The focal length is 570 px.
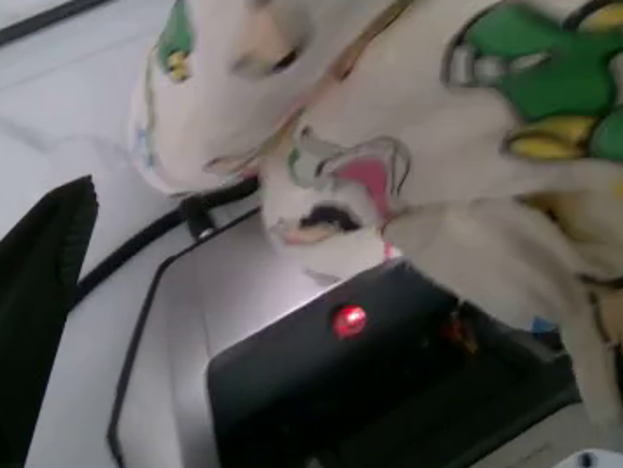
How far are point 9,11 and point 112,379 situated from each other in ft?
1.691

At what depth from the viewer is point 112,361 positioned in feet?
2.296

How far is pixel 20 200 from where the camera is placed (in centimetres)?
70.2

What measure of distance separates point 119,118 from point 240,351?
1.338ft

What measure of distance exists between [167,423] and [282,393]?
0.324ft

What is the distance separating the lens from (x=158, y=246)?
2.374ft

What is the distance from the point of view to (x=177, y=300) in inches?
18.58

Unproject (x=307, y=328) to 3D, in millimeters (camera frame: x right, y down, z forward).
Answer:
(-4, 80, 486)

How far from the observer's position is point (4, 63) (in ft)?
2.370

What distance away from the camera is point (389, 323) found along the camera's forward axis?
503mm

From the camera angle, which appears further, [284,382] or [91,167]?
[91,167]

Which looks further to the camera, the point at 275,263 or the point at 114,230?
the point at 114,230

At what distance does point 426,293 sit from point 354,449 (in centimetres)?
18.6

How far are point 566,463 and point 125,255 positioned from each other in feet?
1.892

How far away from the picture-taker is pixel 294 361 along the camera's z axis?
1.601 feet

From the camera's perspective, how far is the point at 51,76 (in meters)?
0.730

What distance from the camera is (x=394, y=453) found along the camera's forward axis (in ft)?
1.156

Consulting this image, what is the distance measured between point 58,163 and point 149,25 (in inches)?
8.92

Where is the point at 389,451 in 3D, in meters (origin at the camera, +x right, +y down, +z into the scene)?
(0.047, 0.132, 0.356)

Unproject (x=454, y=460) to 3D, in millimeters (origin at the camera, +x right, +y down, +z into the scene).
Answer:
(67, 107, 280)
